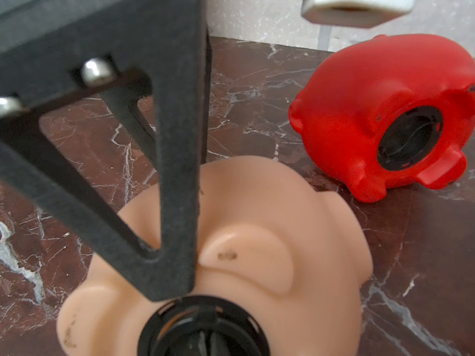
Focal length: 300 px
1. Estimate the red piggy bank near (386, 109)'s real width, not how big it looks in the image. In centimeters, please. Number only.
11.4
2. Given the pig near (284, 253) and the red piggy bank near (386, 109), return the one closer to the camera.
pig
